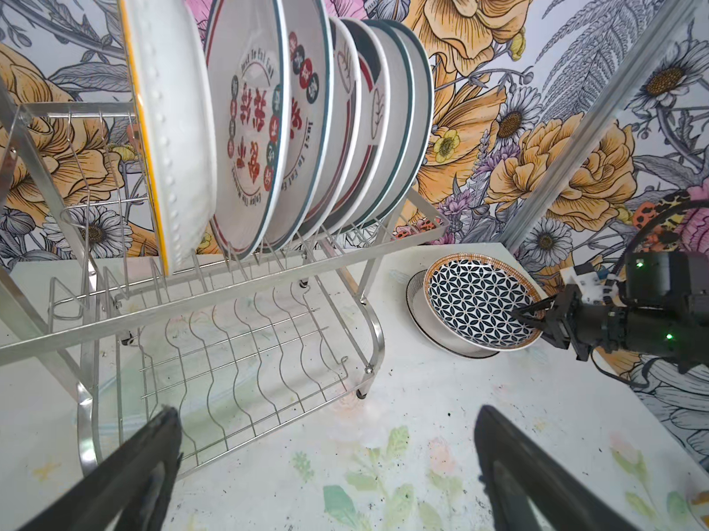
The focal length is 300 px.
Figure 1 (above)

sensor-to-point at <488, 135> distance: 650 millimeters.
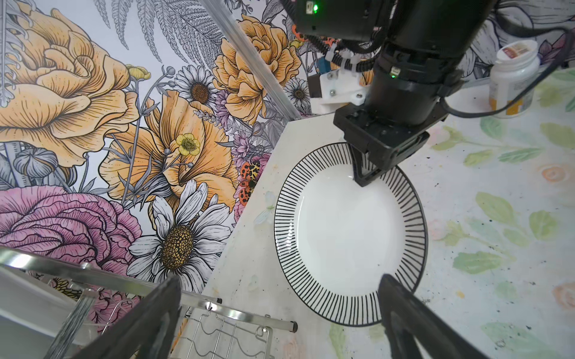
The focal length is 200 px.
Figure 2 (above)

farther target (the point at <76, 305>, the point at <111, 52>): The point at <111, 52>.
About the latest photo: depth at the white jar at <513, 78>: 302 millimeters.
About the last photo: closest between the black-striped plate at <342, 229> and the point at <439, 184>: The black-striped plate at <342, 229>.
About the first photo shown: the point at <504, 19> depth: 501 millimeters.
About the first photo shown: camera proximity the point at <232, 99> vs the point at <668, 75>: The point at <232, 99>.
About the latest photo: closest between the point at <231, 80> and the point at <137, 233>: The point at <137, 233>.
